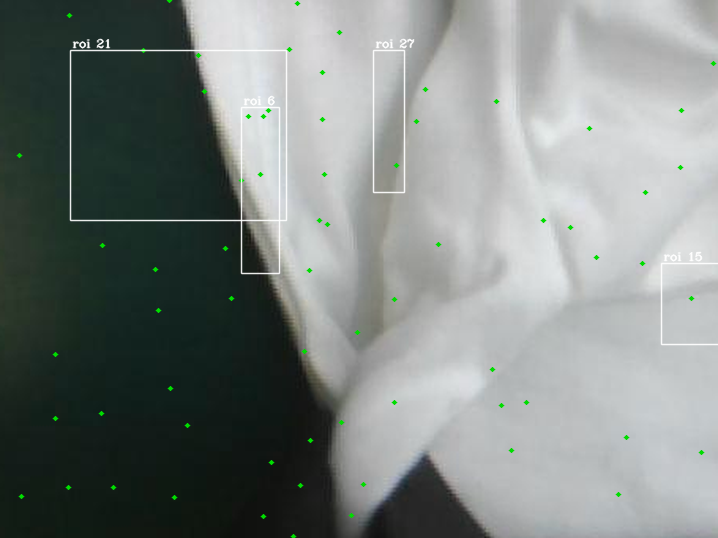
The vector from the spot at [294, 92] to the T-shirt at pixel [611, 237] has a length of 5 cm.
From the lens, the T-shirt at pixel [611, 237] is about 13 cm away.
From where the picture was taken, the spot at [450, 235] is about 12 cm away.
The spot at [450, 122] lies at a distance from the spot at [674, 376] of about 6 cm.
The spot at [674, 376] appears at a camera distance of 13 cm.
